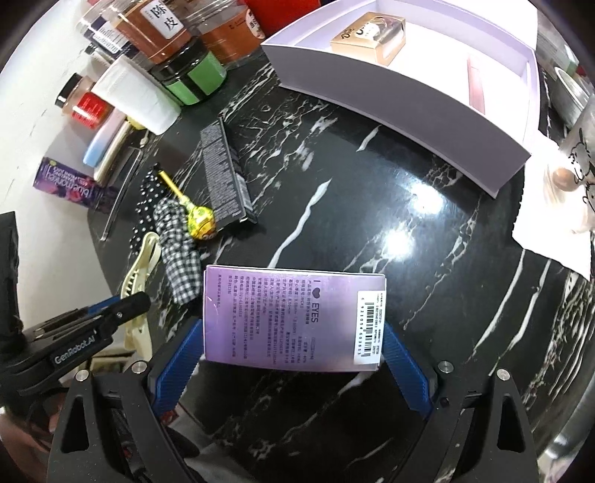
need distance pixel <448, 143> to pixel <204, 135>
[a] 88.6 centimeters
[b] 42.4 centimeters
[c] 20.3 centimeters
c
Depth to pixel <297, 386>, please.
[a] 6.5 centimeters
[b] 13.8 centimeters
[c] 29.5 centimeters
b
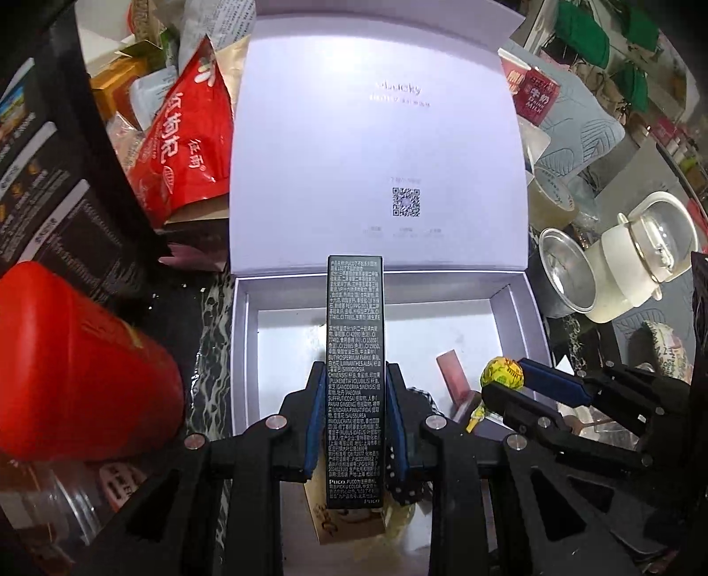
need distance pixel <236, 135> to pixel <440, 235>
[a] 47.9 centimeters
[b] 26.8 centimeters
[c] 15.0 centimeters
c
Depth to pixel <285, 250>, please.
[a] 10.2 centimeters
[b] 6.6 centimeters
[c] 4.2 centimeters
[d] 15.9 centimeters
d
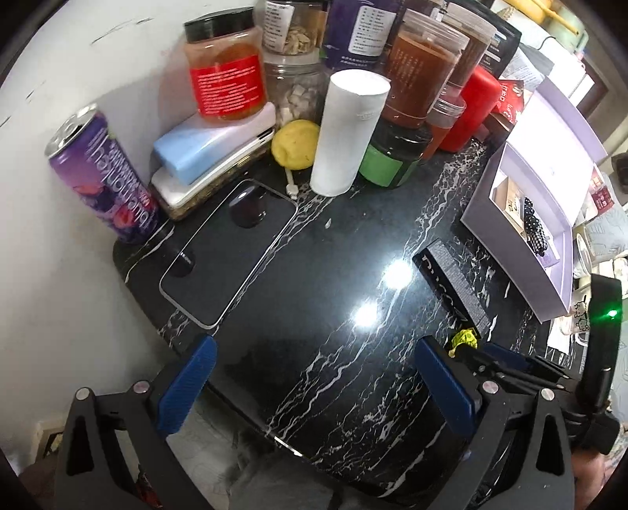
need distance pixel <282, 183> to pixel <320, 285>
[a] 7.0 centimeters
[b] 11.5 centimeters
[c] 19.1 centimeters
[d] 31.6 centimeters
b
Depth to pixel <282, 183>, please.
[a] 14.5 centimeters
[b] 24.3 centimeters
b
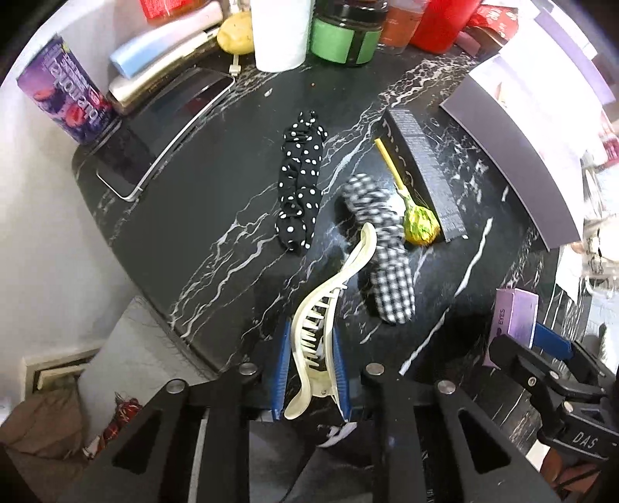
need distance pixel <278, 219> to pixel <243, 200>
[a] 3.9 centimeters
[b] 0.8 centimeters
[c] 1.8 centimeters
a
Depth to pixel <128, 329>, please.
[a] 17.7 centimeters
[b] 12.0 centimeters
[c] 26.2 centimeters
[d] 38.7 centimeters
d
